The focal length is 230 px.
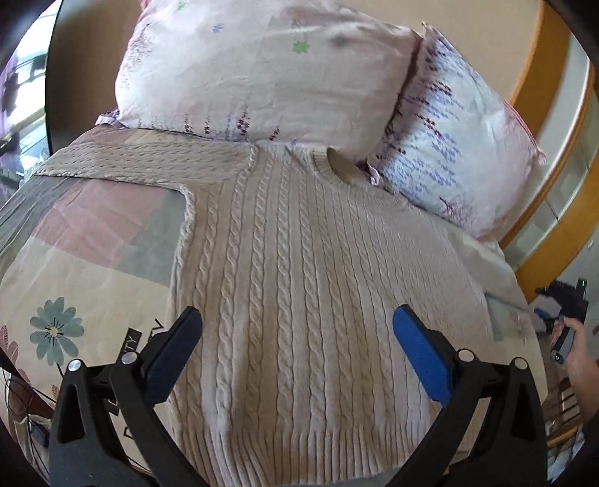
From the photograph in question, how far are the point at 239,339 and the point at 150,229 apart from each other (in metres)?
0.131

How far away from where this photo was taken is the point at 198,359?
12.7 cm

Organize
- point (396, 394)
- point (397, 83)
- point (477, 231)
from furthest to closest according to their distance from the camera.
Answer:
point (477, 231)
point (397, 83)
point (396, 394)

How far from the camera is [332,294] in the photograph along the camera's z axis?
206 mm

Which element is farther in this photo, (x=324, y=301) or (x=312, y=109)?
(x=312, y=109)

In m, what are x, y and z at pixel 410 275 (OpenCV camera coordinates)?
(0.148, 0.035, 0.276)

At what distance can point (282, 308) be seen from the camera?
0.584 feet

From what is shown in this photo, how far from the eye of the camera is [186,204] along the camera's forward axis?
0.689ft

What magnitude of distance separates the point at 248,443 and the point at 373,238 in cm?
26.9

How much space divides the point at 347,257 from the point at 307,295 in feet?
0.263

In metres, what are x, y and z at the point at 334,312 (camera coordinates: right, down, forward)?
(0.032, 0.055, 0.192)

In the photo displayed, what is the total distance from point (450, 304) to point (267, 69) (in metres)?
0.410

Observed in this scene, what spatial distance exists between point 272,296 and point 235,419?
0.328 feet

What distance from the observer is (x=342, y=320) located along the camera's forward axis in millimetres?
189

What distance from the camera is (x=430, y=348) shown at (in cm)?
7.0

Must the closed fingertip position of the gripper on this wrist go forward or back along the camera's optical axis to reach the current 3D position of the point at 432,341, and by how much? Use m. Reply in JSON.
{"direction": "back", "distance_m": 0.057}

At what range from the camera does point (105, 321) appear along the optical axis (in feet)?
0.376

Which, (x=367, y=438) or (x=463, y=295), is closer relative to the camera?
(x=367, y=438)

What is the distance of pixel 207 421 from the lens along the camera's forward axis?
0.102 metres

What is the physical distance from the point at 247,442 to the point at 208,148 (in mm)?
337

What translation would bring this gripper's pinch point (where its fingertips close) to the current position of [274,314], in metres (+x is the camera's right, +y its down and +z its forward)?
(-0.017, 0.016, 0.040)

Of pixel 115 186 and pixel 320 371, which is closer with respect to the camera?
pixel 320 371

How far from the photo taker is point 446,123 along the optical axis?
311 mm

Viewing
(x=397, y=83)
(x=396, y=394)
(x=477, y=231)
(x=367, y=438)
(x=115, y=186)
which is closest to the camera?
(x=367, y=438)

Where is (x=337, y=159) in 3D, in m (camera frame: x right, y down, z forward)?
(0.065, -0.145, 0.352)

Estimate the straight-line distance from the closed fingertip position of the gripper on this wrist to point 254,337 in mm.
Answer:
46

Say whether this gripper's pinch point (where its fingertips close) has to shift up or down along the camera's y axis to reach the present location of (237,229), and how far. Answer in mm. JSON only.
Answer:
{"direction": "up", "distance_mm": 53}
